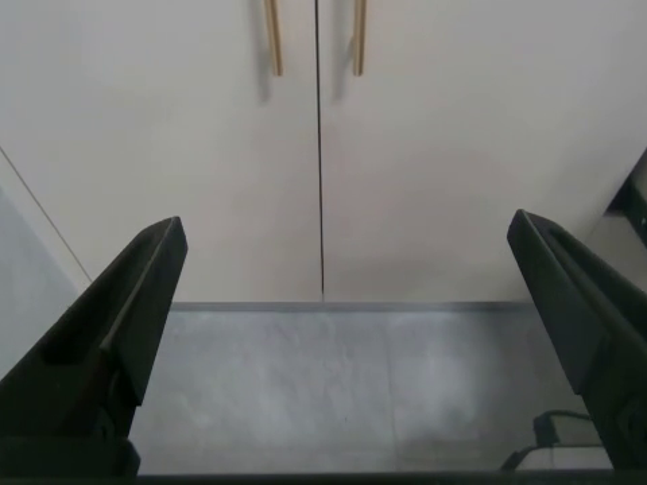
Is the cabinet doors seen at (318, 135) more than 110 centimetres from where the picture was taken? Return a boolean. false
Estimate the distance from the camera to pixel (96, 177). approximately 55.3 centimetres
how far is pixel (557, 107) from the cabinet doors seen at (318, 135) in real life approximately 27.4 centimetres
What's the depth of pixel (43, 178) in this frame? approximately 55.2 centimetres
Tell me the distance from the viewpoint to pixel (339, 88). approximately 47.4 centimetres
